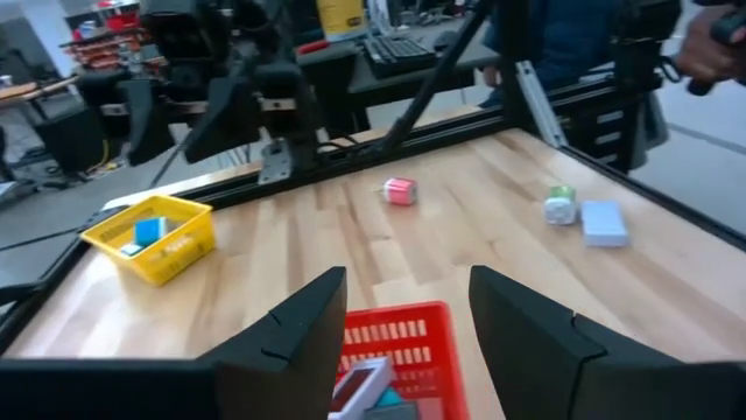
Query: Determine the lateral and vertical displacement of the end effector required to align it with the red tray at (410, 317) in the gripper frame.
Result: right: 1 in; down: 4 in
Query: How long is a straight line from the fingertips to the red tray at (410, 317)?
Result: about 7 in
